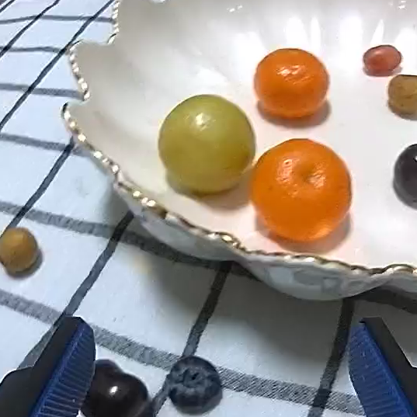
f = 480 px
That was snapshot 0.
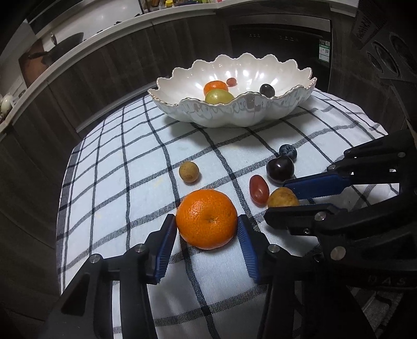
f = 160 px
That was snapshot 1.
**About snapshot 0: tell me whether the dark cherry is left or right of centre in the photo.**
left

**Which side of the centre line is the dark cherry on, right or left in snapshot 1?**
right

